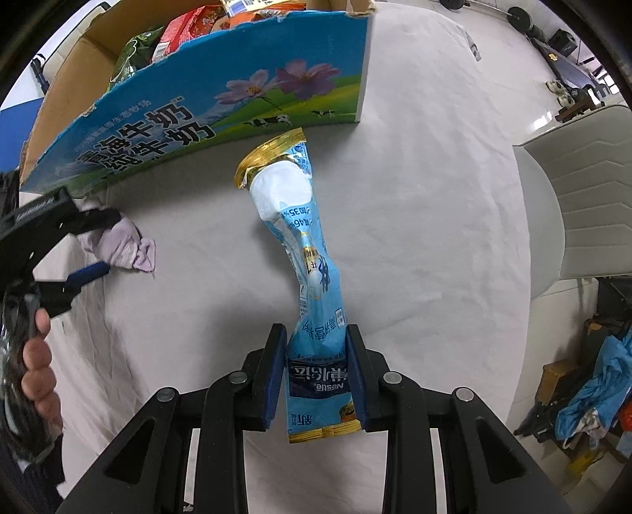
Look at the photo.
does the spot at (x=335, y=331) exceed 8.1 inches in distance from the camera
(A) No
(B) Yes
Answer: A
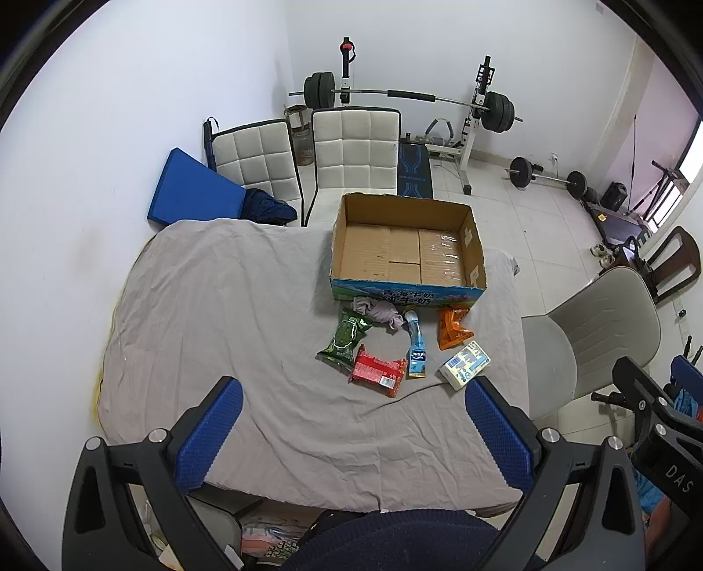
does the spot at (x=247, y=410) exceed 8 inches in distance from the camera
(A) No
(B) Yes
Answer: B
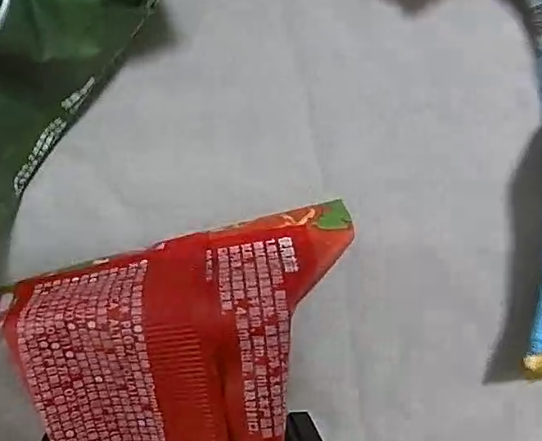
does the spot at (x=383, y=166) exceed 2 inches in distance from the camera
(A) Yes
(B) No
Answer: A
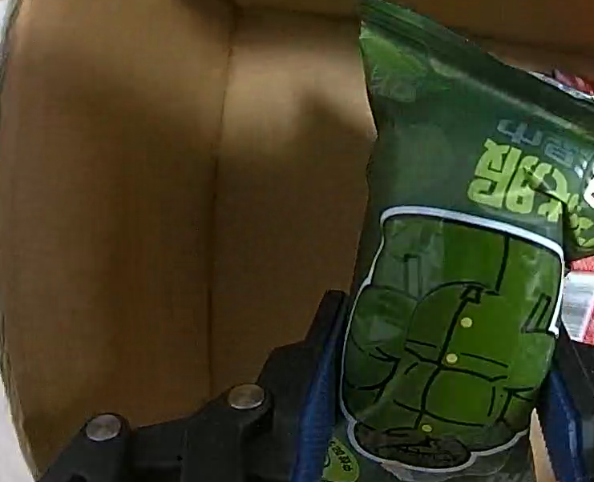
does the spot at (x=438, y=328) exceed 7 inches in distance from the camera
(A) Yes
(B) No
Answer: B
